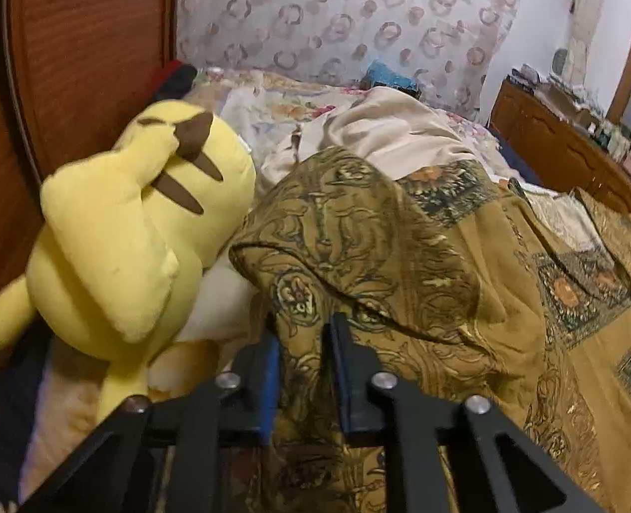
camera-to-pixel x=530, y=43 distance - 1436mm
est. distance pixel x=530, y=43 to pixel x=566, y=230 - 2367mm
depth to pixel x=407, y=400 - 65mm
